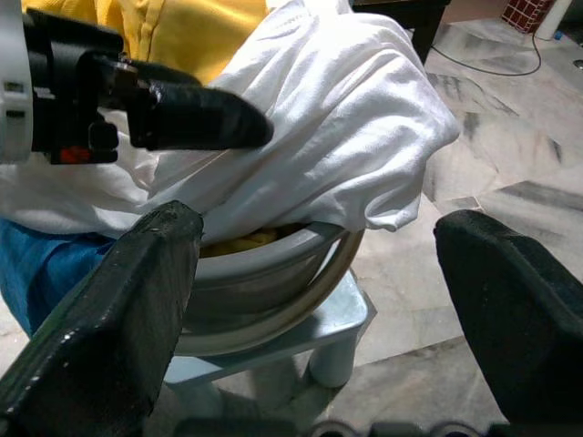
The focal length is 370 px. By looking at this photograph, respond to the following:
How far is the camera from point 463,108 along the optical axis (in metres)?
1.264

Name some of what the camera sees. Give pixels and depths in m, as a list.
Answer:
- pale blue stool [337,319]: 0.494 m

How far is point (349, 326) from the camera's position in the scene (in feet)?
1.633

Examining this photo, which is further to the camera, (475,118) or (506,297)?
(475,118)

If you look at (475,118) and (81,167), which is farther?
(475,118)

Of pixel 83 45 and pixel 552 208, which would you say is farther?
pixel 552 208

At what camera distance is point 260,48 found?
208mm

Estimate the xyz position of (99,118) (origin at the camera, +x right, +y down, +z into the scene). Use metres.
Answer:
(-0.083, -0.042, 0.161)

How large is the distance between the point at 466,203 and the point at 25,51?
1.044m

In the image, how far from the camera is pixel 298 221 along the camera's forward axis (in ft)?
0.763

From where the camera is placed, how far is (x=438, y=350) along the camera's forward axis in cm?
76.6

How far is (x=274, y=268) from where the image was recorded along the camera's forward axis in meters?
0.221

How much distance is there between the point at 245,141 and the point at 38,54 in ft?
0.306

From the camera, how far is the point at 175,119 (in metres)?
0.159

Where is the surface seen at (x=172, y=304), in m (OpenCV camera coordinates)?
(-0.026, 0.020, 0.081)

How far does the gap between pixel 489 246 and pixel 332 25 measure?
0.213 metres

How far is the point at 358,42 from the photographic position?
0.235 meters

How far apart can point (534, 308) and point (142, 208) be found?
0.637ft
